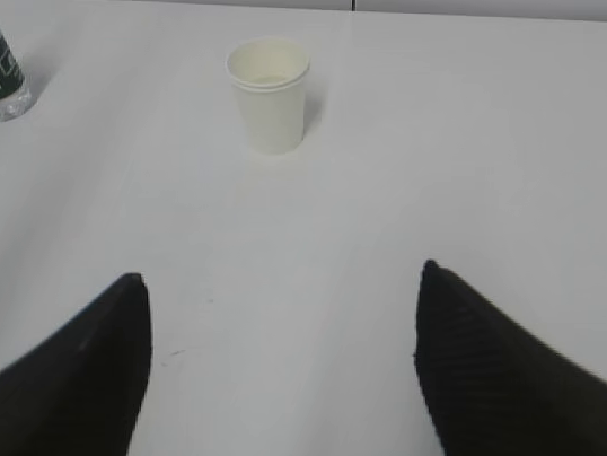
### Depth estimate for the cup at 270,95, please.
0.451 meters

### Can you tell how far the point at 172,16 is from the camera?
0.689 meters

### Camera-to-point at 503,171 range?
0.487 meters

